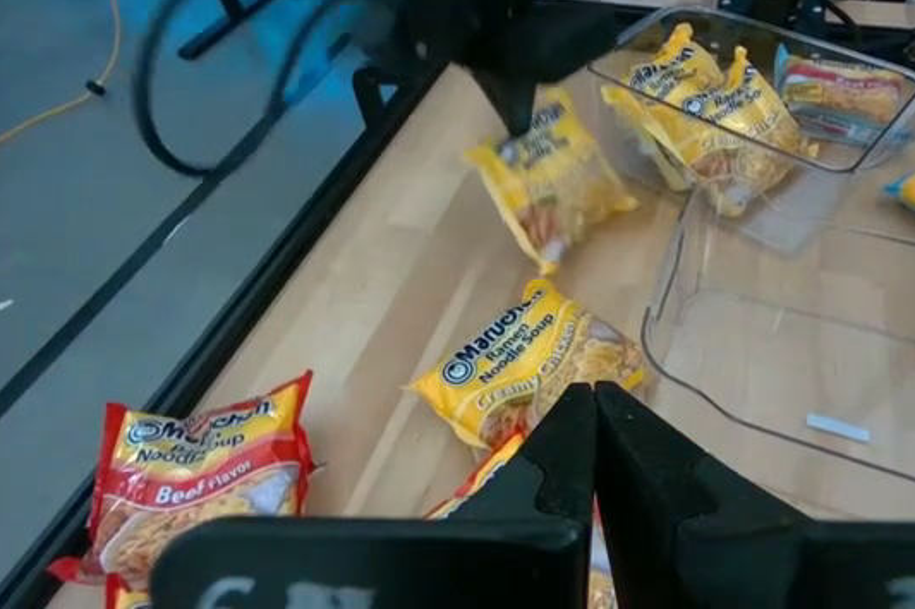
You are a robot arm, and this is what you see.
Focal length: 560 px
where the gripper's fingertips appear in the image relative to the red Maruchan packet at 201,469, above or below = above
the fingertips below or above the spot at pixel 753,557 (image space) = above
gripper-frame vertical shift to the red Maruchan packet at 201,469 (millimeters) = 146 down
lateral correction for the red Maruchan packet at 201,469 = left
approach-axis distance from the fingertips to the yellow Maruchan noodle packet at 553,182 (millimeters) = 351
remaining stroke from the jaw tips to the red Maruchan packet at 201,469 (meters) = 0.176
